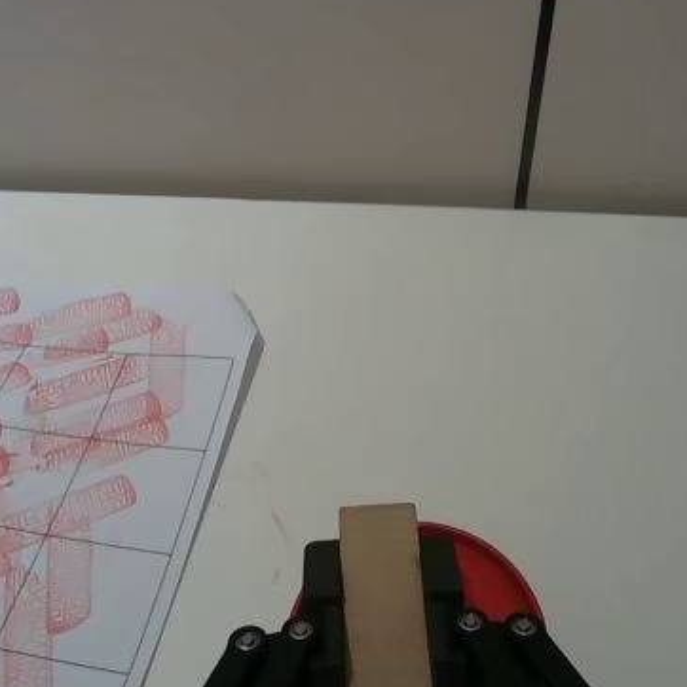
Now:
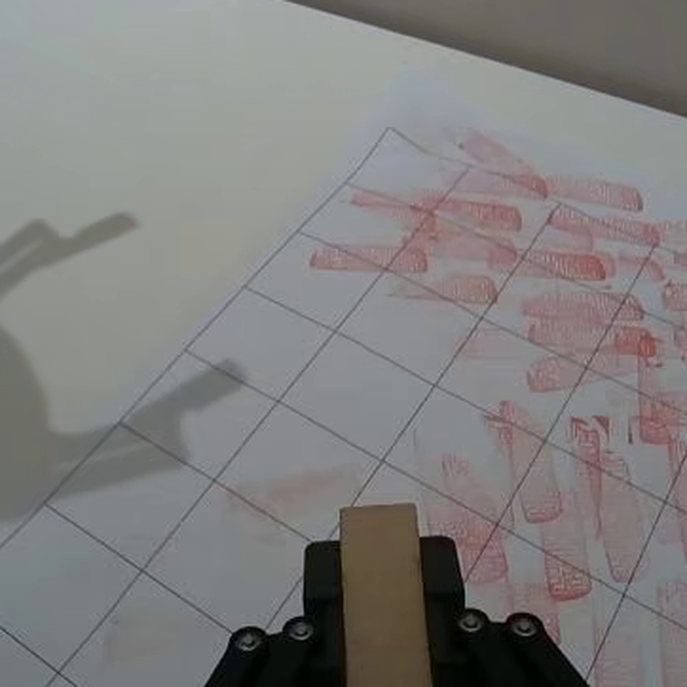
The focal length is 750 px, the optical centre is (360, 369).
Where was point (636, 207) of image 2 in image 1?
[11, 308]
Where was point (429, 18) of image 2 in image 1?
out of view
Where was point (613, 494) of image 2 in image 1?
out of view
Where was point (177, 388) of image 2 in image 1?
out of view
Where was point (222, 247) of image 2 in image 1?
out of view
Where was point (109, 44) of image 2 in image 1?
out of view
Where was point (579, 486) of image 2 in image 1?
out of view
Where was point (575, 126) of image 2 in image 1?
out of view
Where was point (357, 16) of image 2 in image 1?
out of view
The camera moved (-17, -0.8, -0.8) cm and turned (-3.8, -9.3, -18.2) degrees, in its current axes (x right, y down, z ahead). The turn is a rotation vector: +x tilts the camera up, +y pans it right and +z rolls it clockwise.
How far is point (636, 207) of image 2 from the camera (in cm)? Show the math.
Same point in image 1: (11, 308)
Lens distortion: small
Without the rotation = (11, 308) rotated by (3.8, 9.3, 18.2) degrees = (187, 180)
Parallax in x = 187 - 636 = -449 px
Pixels from centre = 187 - 360 = -173 px
Depth = (focal length · move right - pixels from centre · move ahead) / parallax = (750 · (-17) - (-173) · (-0.8)) / (-449) = (-12750 - 138.4) / (-449) = -12888.4 / (-449) = 28.7 cm
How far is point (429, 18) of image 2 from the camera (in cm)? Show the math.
Same point in image 1: out of view, so can't triangulate
Estimated depth ≈ 34.4 cm
